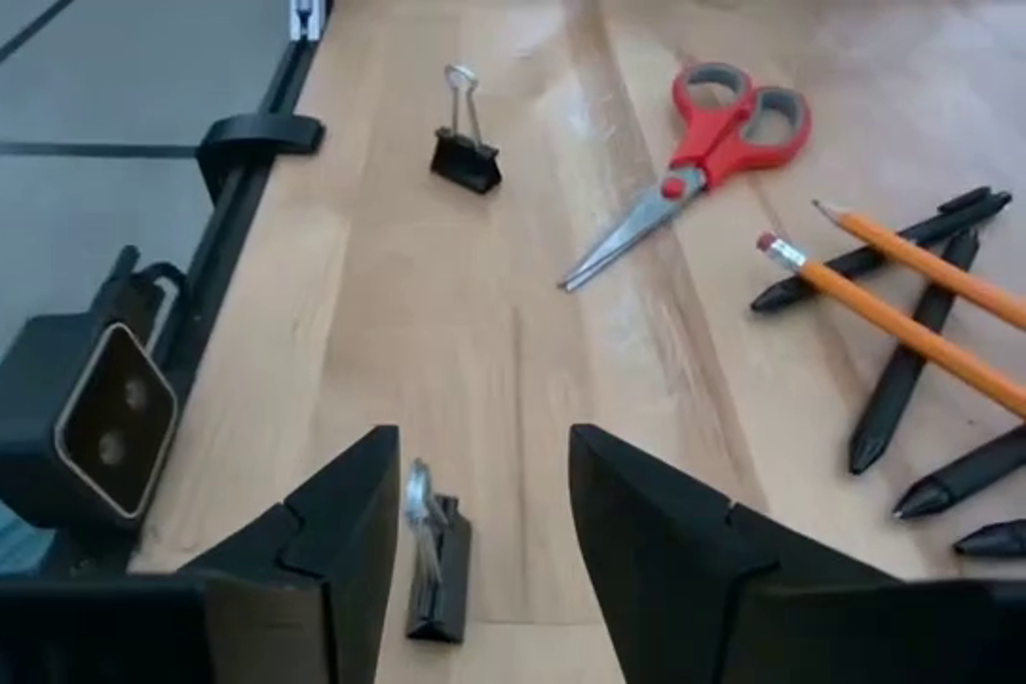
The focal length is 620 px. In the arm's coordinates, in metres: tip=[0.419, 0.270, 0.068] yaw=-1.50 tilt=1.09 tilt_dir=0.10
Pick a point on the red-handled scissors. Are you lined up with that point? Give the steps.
Red-handled scissors: at (721, 151)
Where the gripper would land if lowered vertically: (481, 599)
Offset right in the picture ≈ 0.124 m
Offset up in the picture ≈ 0.198 m
Picture right, in the arm's axes = (cos(yaw), sin(yaw)) = (cos(-1.50), sin(-1.50)) = (0.071, -0.997)
Picture up, in the arm's axes = (-sin(yaw), cos(yaw)) = (0.997, 0.071)
Move = offset right × picture right + offset up × picture up = 0.124 × (0.071, -0.997) + 0.198 × (0.997, 0.071) = (0.206, -0.110) m
Target = tip + move = (0.419, 0.270) + (0.206, -0.110) = (0.625, 0.160) m
Length of the move = √(0.206² + (-0.110)²) = 0.234 m
Lined up (within 0.02 m)? 0.234 ≥ 0.02, so no
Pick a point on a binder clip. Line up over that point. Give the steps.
Binder clip: at (439, 525)
Where the gripper would land if lowered vertically: (481, 599)
Offset right in the picture ≈ -0.010 m
Offset up in the picture ≈ 0.014 m
Picture right, in the arm's axes = (cos(yaw), sin(yaw)) = (cos(-1.50), sin(-1.50)) = (0.071, -0.997)
Picture up, in the arm's axes = (-sin(yaw), cos(yaw)) = (0.997, 0.071)
Move = offset right × picture right + offset up × picture up = -0.010 × (0.071, -0.997) + 0.014 × (0.997, 0.071) = (0.013, 0.011) m
Target = tip + move = (0.419, 0.270) + (0.013, 0.011) = (0.432, 0.281) m
Length of the move = √(0.013² + 0.011²) = 0.017 m
Already lined up (within 0.02 m)? 0.017 < 0.02, so yes
